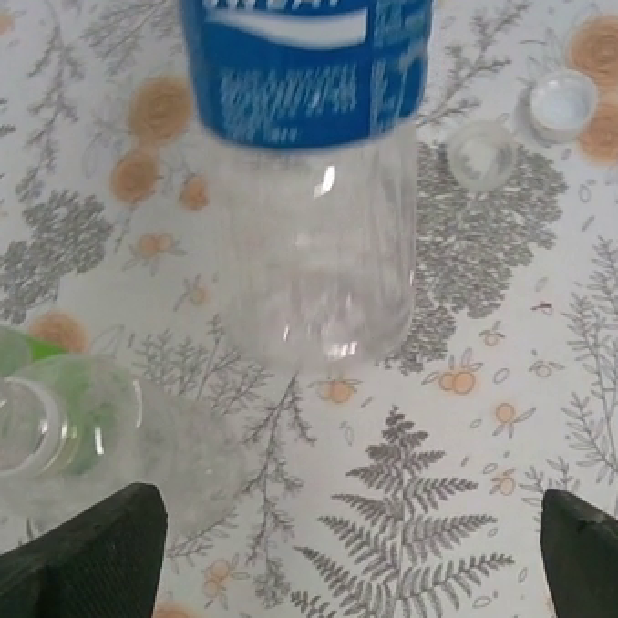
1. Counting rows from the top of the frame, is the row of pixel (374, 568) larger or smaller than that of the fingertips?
Larger.
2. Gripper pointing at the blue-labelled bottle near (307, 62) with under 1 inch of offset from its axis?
No.
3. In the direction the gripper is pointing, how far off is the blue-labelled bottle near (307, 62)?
Roughly 8.0 centimeters.
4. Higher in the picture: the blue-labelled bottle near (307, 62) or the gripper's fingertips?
The blue-labelled bottle near (307, 62).
